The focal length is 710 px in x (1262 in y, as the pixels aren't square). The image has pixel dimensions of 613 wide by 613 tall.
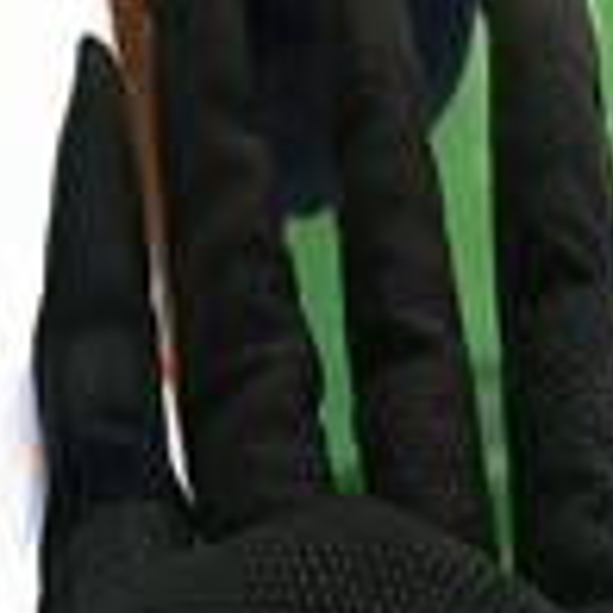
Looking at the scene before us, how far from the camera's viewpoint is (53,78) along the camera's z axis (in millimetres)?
339

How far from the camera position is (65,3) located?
0.358 m

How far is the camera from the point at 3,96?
0.295 meters

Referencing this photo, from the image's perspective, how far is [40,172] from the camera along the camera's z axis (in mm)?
319
